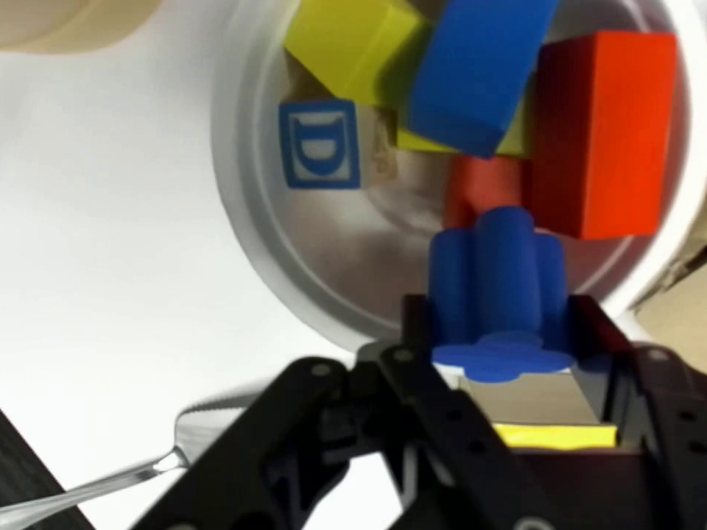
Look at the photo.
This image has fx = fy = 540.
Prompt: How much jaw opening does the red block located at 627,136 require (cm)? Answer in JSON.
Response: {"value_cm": 4.1}

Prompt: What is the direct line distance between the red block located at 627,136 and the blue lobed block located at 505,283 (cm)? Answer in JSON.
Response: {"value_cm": 6.0}

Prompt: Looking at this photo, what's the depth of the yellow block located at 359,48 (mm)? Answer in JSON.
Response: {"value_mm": 158}

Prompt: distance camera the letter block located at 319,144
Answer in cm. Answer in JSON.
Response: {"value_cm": 16.9}

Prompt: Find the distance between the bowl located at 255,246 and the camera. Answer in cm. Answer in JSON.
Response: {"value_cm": 17.7}

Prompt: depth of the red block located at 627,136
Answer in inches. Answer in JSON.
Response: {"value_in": 6.4}

